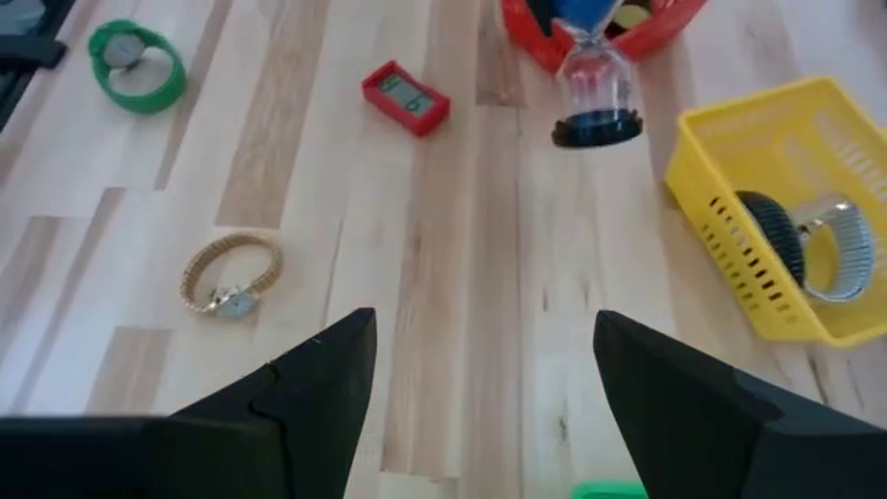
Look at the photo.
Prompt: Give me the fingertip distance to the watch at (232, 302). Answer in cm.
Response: 21.6cm.

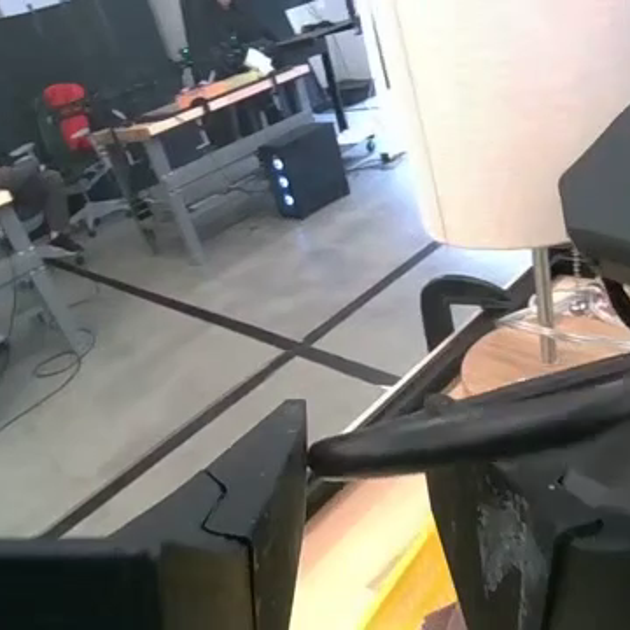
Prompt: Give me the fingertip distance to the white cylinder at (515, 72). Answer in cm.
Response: 25.7cm.

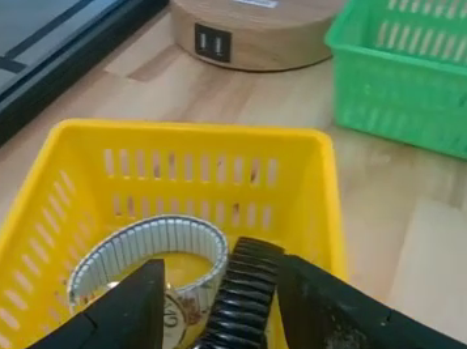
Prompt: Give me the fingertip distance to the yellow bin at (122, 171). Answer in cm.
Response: 9.1cm.

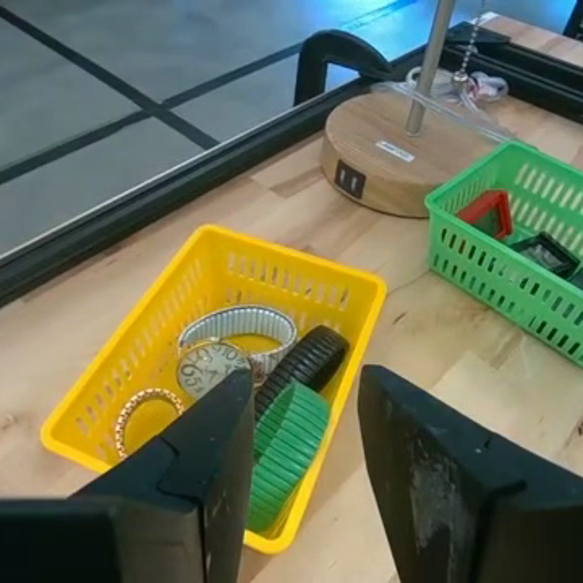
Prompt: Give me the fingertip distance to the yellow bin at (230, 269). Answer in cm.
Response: 21.0cm.

